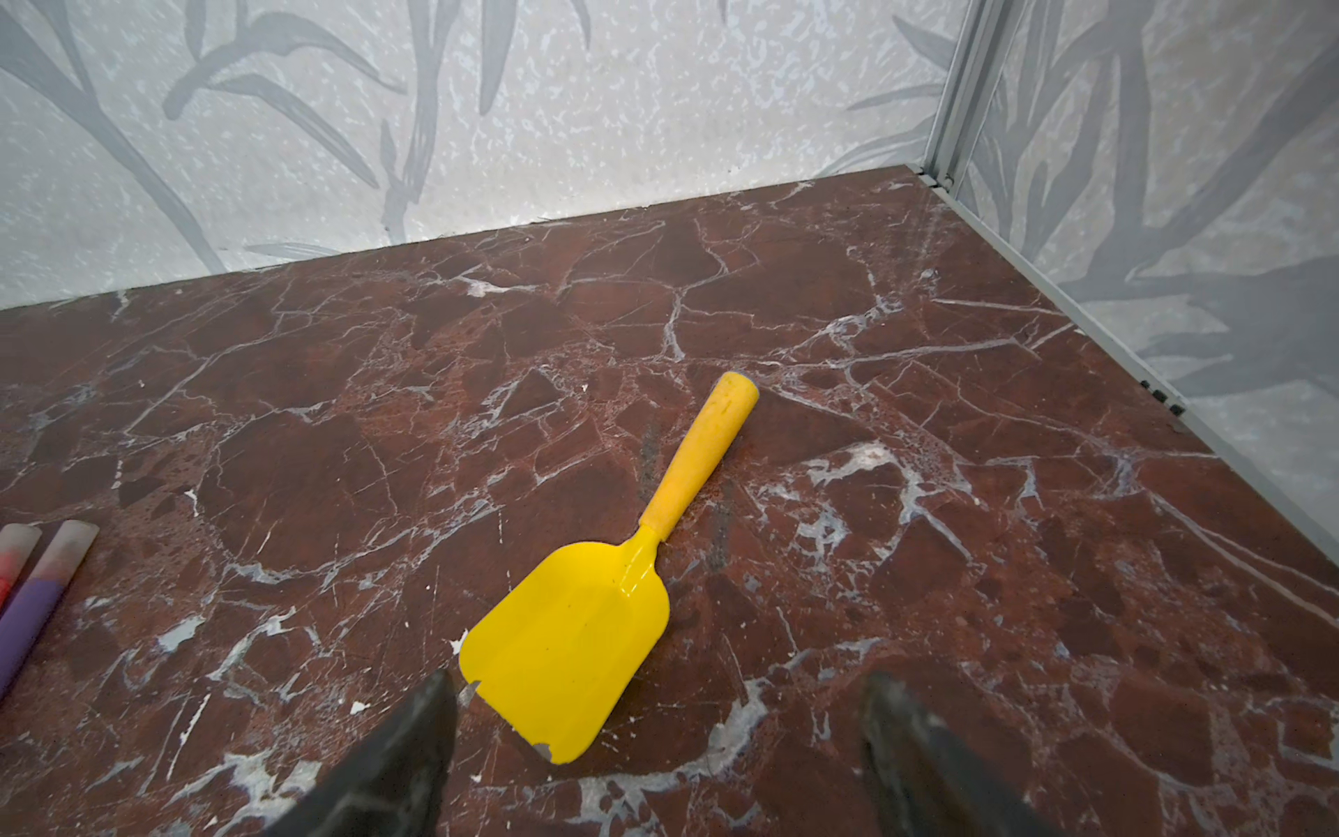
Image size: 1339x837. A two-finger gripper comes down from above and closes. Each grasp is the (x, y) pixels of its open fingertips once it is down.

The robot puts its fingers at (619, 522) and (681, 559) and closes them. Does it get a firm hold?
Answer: Yes

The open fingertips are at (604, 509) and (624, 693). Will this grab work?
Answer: No

